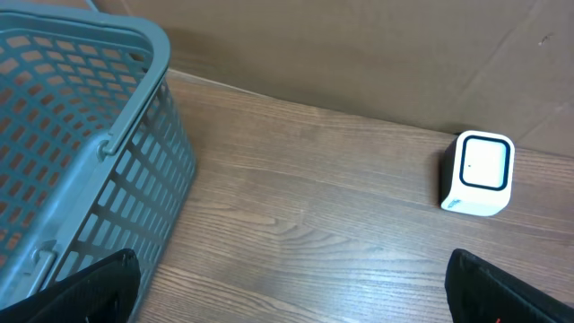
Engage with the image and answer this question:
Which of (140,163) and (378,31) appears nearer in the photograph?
(140,163)

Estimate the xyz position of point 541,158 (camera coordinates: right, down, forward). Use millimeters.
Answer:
(491, -8, 559)

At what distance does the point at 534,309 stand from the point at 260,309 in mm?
455

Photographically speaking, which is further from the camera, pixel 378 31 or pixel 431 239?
pixel 431 239

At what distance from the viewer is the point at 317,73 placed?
0.554 m

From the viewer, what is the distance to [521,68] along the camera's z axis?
42.1cm

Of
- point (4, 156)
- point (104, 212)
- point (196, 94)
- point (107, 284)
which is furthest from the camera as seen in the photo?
point (196, 94)

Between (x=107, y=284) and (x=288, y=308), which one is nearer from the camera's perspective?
(x=107, y=284)

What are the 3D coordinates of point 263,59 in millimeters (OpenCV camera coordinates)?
(-50, -201, 569)

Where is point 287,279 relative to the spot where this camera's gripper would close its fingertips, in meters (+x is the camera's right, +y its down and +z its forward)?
(-0.001, 0.157, 0.379)

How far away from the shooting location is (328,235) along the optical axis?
1.654 feet

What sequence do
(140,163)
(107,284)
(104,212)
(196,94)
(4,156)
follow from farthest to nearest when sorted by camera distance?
(196,94), (4,156), (140,163), (104,212), (107,284)

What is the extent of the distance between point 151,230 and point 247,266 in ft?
0.546

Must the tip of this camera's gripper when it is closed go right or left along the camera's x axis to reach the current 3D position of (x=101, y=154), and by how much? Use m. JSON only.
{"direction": "left", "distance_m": 0.177}

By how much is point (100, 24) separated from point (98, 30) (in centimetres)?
1.1

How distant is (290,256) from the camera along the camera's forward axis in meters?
0.491

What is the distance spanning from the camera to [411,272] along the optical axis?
0.474 metres

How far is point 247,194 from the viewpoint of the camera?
54.3cm

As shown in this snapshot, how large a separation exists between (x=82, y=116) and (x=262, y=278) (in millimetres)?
432

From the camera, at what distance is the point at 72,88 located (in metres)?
0.477

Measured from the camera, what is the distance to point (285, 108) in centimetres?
62.9

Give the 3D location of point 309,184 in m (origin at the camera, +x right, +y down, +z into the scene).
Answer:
(0.040, 0.041, 0.548)

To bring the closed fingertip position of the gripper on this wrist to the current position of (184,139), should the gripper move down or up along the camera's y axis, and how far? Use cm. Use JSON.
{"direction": "up", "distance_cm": 7.0}

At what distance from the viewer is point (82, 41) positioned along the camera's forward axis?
37.4 centimetres

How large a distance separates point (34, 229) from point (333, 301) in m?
0.509

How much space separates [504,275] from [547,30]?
448 millimetres

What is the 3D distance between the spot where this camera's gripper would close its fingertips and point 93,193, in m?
0.243
